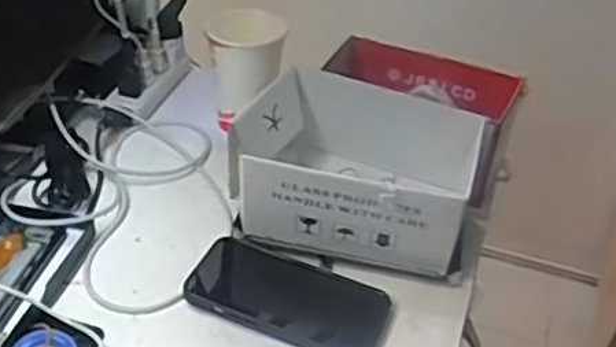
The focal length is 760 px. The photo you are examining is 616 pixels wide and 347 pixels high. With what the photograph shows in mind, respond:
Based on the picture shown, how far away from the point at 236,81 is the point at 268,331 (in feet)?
0.90

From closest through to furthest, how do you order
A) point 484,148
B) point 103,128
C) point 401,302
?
point 401,302 → point 484,148 → point 103,128

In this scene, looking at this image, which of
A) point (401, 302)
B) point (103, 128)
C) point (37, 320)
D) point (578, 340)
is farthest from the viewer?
point (578, 340)

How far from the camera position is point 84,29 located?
2.541 feet

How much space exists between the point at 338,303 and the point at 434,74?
10.06 inches

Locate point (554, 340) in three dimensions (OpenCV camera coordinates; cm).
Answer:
(49.6, 33.7, 156.5)

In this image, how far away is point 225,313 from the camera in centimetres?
57.2

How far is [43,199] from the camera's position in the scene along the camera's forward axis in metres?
0.67

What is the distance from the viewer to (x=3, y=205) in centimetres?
63.7

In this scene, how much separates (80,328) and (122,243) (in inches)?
3.98

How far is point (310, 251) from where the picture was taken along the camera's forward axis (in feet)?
2.12

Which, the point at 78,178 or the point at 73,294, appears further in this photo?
the point at 78,178

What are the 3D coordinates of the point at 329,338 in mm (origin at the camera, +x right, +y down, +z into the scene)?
(18, 139, 645)

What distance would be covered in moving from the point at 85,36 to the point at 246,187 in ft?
0.95

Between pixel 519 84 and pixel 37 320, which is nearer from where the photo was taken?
pixel 37 320

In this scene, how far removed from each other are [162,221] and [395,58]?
11.01 inches

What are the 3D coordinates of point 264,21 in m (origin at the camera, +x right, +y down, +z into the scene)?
(-0.043, -0.149, 0.746)

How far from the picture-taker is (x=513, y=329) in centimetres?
156.9

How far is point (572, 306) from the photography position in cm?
162.1

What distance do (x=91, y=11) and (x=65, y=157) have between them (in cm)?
16.9

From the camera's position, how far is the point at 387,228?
60.3cm

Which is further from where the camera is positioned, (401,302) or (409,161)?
(409,161)

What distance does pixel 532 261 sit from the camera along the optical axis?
5.740 ft
